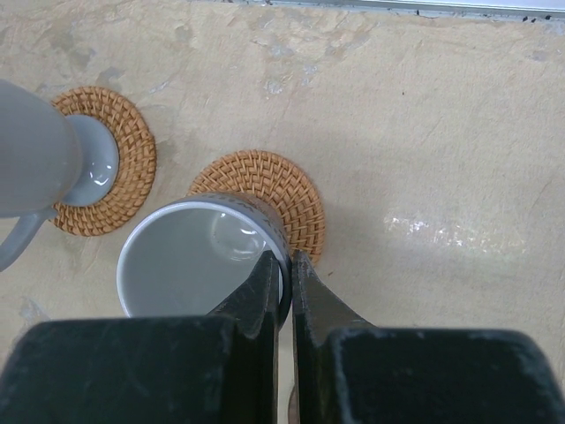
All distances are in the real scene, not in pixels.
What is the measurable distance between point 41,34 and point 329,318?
31.1 cm

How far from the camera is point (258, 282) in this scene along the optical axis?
10.6 centimetres

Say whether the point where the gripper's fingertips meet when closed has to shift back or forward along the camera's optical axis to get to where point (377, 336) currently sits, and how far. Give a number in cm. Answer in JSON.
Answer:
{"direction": "back", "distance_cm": 11.6}

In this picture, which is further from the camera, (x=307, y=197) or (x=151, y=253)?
(x=307, y=197)

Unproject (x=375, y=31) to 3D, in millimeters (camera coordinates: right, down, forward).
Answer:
(54, -116, 214)

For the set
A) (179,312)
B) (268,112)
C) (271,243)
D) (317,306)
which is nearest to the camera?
(317,306)

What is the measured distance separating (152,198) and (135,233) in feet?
0.408

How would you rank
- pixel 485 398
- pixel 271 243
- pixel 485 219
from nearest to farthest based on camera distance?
pixel 485 398 → pixel 271 243 → pixel 485 219

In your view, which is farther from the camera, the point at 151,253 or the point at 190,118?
the point at 190,118

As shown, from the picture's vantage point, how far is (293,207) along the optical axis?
0.728ft

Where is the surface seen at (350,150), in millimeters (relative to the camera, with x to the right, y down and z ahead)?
(39, -42, 219)

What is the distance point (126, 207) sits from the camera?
0.245 metres

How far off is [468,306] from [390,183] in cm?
8.8

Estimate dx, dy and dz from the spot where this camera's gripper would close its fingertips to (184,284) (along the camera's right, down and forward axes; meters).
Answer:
(-0.048, 0.014, 0.014)

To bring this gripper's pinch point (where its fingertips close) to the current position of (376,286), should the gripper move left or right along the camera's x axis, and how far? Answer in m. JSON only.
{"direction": "right", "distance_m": 0.056}

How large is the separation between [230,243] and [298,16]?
0.153 m

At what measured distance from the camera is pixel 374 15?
0.214 meters

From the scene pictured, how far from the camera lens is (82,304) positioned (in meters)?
0.259

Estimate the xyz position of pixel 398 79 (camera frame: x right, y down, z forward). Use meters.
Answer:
(0.067, -0.085, 0.213)

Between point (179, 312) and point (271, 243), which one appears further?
point (179, 312)

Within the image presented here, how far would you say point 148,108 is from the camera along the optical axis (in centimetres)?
24.4

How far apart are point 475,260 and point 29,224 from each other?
10.55 inches

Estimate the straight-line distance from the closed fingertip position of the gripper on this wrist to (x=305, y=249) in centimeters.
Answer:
7.3

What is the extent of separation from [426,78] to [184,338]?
221 mm

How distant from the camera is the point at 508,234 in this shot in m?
0.204

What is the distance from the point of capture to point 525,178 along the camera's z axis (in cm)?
20.1

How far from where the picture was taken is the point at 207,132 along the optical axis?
237 mm
